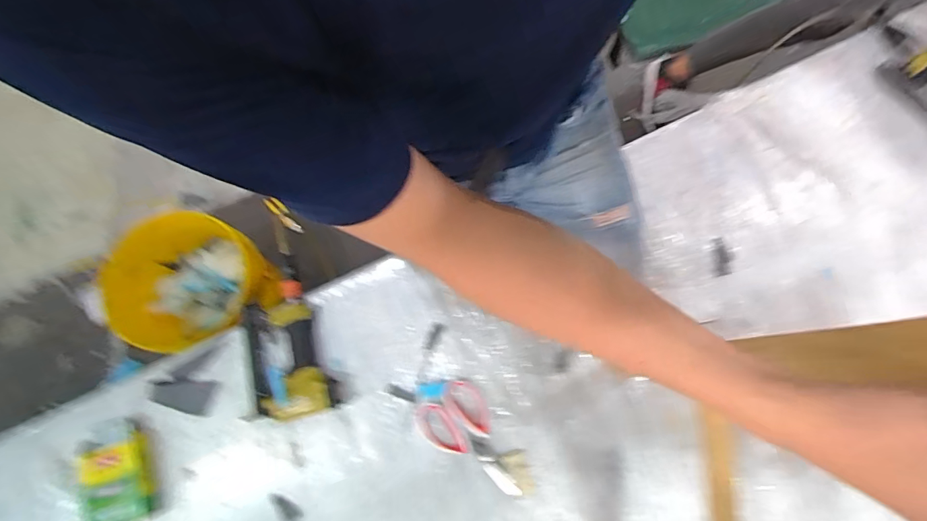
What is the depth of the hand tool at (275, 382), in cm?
67.5
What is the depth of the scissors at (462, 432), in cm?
65.8
